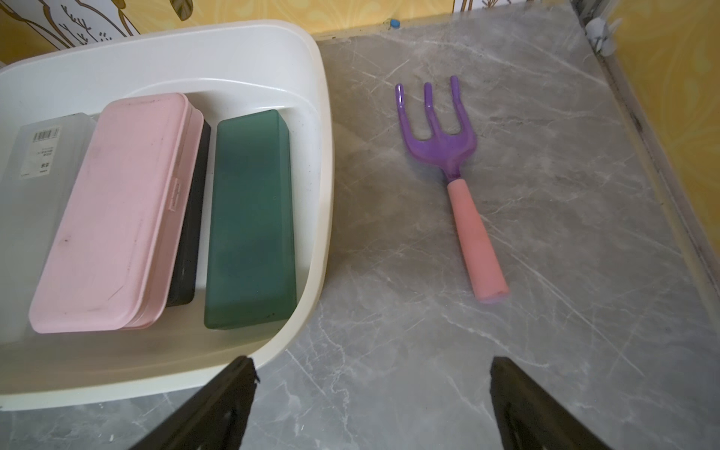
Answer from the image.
Q: Depth to the pink handle @ (459, 187), please.
A: 23.5cm
Q: Measure how far the pink pencil case @ (116, 211) and the green pencil case @ (249, 218) are from each other.
A: 10.4cm
Q: If I'm looking through this camera, how far away is the black case @ (191, 241)?
A: 24.5cm
